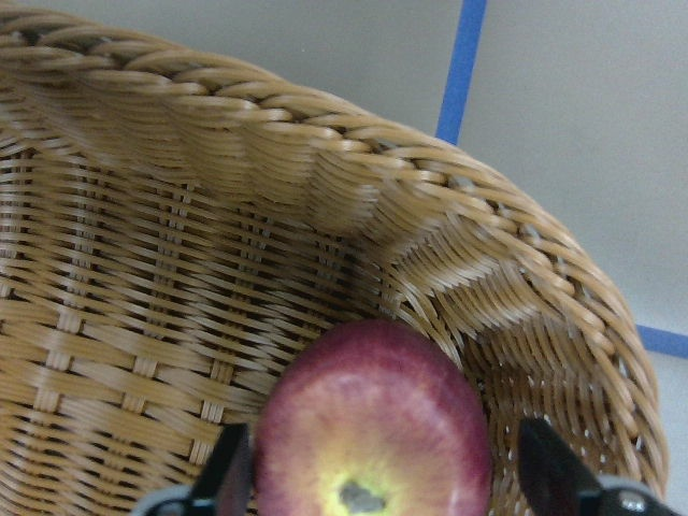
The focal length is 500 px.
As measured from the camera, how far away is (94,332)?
0.20 meters

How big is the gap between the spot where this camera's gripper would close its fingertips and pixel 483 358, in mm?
57

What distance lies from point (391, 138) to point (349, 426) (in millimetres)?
84

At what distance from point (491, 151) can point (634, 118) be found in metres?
0.06

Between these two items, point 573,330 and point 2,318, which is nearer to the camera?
point 573,330

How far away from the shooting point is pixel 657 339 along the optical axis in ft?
0.73

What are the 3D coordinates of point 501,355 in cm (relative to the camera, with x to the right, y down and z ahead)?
(5.8, 3.6, 18.7)

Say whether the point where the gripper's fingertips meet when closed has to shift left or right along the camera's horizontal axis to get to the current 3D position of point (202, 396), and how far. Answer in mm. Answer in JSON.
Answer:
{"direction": "left", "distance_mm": 69}

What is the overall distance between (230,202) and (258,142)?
0.154 ft

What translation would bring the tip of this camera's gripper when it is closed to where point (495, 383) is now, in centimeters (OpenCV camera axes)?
(4.6, -1.0, 3.3)

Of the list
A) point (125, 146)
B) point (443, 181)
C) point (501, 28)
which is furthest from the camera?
point (501, 28)

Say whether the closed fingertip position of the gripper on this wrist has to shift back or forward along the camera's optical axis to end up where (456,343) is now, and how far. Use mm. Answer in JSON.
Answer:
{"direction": "forward", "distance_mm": 38}

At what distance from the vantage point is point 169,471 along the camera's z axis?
199mm

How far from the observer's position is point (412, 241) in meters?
0.18

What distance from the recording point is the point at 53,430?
19.8 cm

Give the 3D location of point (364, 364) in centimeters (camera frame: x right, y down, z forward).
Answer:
(0.6, 3.2, 15.0)

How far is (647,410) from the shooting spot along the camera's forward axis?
0.15 meters

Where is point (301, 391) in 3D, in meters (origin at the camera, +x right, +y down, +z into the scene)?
(-0.013, 0.039, 0.149)

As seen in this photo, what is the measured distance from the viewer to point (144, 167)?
189 mm

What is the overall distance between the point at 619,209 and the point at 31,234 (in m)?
0.24

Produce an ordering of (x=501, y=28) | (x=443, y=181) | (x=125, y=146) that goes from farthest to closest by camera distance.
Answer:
(x=501, y=28), (x=125, y=146), (x=443, y=181)

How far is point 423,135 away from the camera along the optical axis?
0.464ft

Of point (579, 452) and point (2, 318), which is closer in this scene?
point (579, 452)

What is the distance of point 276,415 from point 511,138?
0.15 meters

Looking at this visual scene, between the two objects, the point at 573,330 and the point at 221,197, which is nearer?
the point at 573,330

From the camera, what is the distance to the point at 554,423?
0.17 metres

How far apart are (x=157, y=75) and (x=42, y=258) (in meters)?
0.10
